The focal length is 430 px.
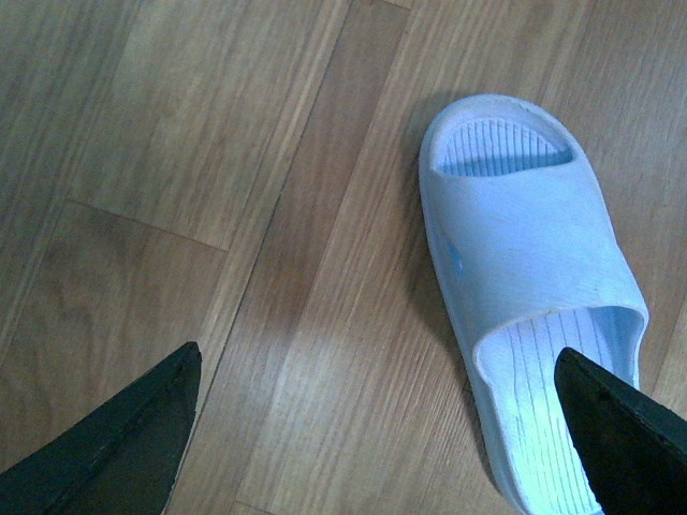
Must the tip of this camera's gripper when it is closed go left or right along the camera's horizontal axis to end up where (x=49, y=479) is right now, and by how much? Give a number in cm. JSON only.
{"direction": "left", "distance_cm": 4.9}

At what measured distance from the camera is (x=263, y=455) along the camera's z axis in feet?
0.82

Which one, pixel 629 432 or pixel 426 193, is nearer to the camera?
pixel 629 432

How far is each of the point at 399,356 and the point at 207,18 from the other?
24.0cm

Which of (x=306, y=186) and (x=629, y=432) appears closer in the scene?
(x=629, y=432)

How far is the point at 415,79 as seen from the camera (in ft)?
0.87

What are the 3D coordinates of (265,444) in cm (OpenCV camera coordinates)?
(-4.6, 10.7, 25.0)

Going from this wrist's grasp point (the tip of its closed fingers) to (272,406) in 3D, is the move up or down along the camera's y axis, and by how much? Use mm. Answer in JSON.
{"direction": "down", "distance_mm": 62}

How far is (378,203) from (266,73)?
0.11 meters

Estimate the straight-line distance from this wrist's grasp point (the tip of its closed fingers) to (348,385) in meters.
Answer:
0.16

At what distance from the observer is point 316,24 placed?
266 mm

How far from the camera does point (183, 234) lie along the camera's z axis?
10.10 inches

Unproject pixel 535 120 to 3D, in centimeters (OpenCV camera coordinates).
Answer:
(11.0, -8.2, 24.3)

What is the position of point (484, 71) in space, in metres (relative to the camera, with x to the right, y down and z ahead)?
(0.088, -0.120, 0.266)

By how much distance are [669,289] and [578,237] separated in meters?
0.10

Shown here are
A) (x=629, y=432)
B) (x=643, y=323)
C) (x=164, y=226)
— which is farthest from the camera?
(x=164, y=226)

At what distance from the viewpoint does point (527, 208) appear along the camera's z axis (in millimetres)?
209

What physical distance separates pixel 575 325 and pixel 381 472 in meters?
0.14

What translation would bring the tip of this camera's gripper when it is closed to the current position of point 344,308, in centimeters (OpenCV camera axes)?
(-0.8, 0.5, 15.6)

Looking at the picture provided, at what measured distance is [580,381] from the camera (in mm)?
90

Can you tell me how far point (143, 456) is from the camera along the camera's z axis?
7.5 cm

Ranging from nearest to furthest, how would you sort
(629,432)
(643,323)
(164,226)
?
(629,432)
(643,323)
(164,226)

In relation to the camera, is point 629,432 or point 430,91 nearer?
point 629,432

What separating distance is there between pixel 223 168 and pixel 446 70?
15.1 centimetres

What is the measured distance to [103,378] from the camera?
25.0 cm

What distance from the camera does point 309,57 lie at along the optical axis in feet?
0.87

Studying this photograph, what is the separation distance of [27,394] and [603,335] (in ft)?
1.09
